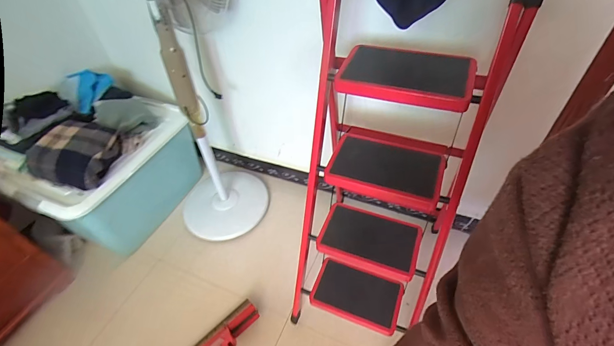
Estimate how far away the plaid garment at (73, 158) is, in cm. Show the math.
Edge pixels: (25, 154), (122, 154)
Physical size ≈ 34.1 cm
Apparent size = 122 - 25 = 97 px
Focal length ≈ 310 px
Distance from the camera = focal length × physical size / apparent size = 310 × 34.1 / 97 = 109.0 cm
